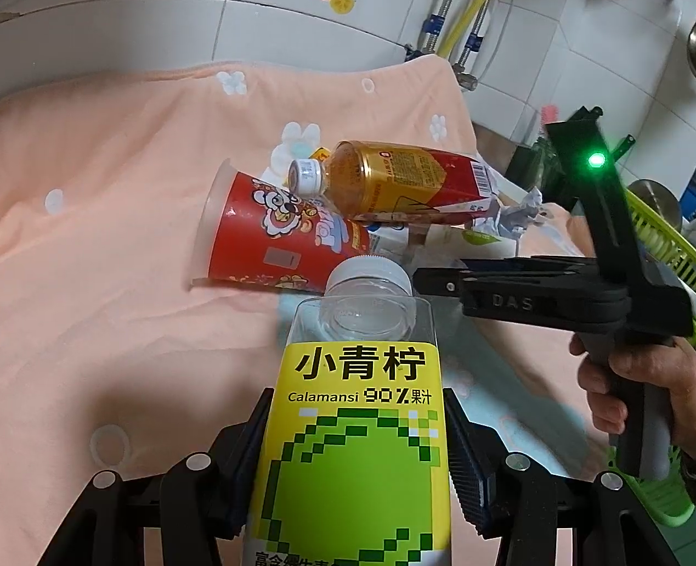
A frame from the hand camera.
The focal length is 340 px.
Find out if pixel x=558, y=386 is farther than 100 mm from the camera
Yes.
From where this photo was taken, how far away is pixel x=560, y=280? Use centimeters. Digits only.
13.8
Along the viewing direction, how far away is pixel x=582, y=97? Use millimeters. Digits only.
679
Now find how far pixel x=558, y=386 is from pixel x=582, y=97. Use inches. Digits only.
35.2
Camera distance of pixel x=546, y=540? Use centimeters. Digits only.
4.3
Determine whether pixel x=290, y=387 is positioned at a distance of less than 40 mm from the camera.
No.
